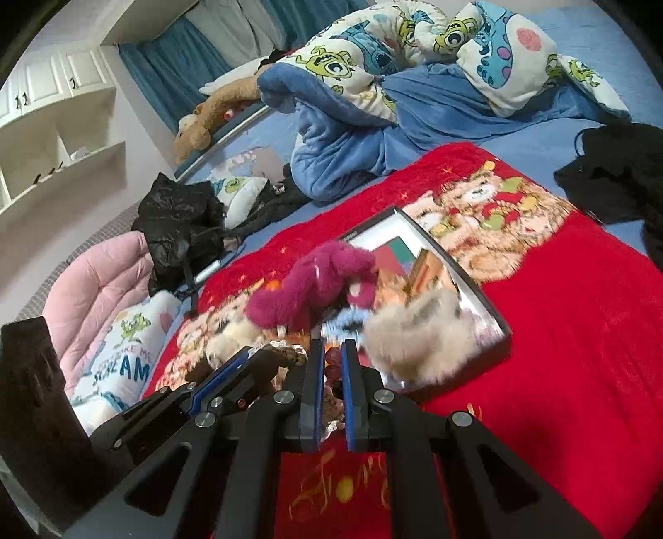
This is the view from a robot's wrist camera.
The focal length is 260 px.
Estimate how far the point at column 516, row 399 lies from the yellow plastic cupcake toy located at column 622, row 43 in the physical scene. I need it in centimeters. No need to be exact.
The camera can't see the yellow plastic cupcake toy from here.
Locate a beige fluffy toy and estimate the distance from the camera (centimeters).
column 419, row 332, 17 cm
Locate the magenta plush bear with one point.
column 315, row 286
